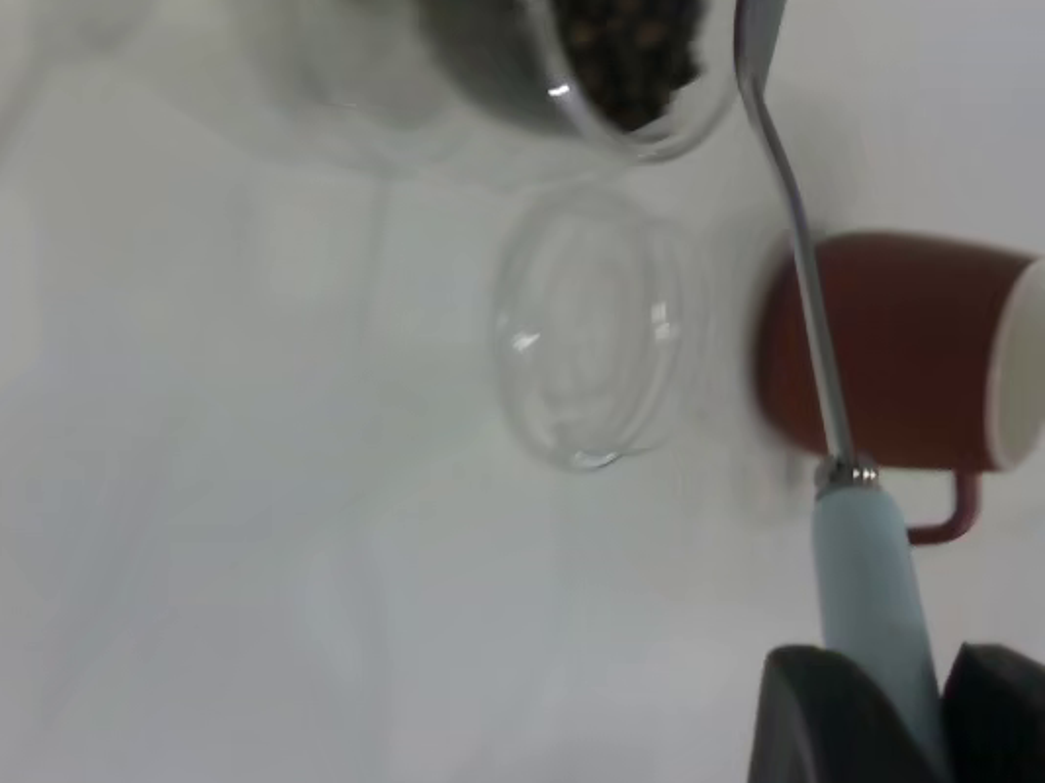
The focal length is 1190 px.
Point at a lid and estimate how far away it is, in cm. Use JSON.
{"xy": [584, 351], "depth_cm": 38.7}
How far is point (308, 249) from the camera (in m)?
0.297
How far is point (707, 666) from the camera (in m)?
0.482
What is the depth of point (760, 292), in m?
0.462
